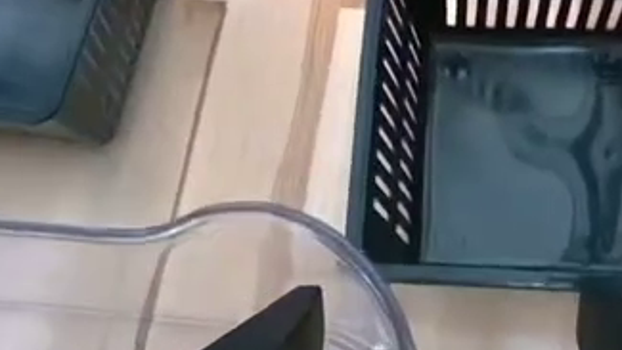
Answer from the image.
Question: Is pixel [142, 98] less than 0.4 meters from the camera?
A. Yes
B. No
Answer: A.

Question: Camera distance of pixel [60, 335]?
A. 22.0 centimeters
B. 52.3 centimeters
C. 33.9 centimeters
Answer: A.

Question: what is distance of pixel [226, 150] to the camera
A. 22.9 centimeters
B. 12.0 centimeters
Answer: A.

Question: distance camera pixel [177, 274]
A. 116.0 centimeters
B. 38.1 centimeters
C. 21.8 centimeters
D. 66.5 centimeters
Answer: C.

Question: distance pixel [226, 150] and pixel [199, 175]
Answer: 1.3 centimeters

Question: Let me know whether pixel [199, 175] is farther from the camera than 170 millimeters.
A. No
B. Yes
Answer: B.

